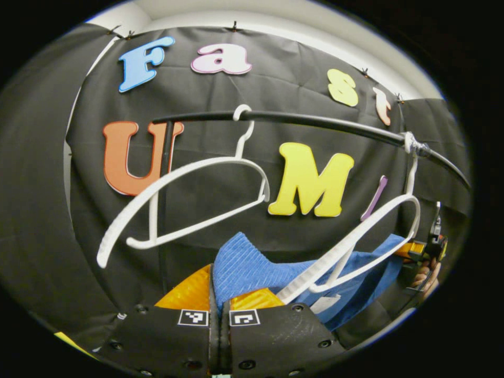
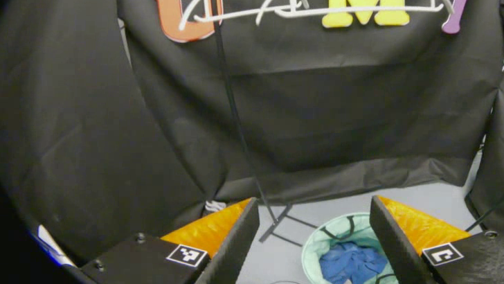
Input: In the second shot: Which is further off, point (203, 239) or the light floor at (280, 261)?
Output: The light floor at (280, 261).
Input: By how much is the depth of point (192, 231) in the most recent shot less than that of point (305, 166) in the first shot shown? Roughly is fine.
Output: 45 cm.
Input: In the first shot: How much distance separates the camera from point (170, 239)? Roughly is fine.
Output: 14 cm.
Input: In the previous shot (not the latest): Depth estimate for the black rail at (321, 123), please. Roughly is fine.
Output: 19 cm.
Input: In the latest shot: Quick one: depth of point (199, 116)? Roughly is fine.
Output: 103 cm.
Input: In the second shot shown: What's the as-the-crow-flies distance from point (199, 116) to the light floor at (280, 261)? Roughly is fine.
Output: 94 cm.
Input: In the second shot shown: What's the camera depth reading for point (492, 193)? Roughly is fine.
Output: 63 cm.
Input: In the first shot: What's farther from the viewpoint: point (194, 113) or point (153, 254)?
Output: Point (153, 254).
